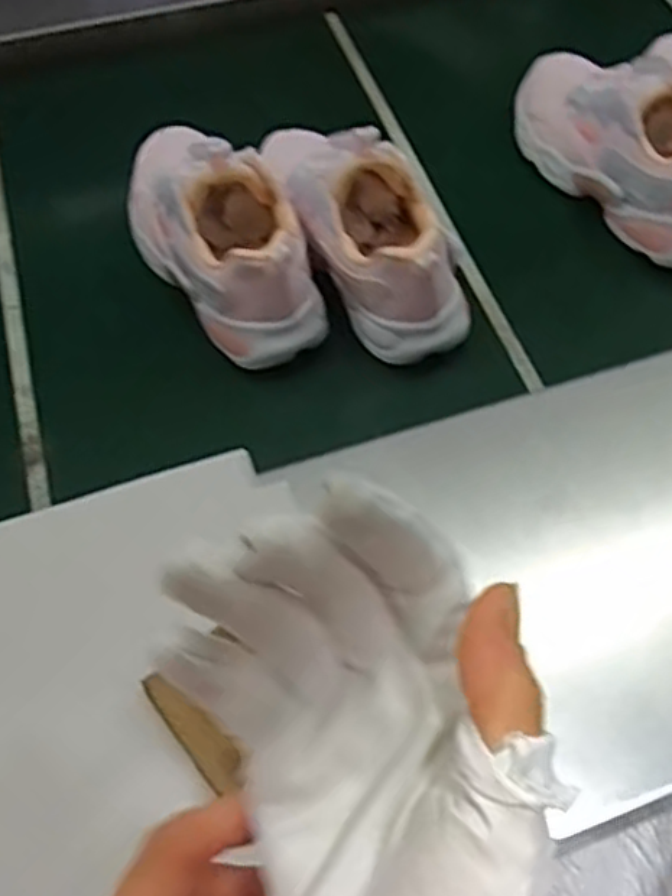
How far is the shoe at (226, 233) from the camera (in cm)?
58.6
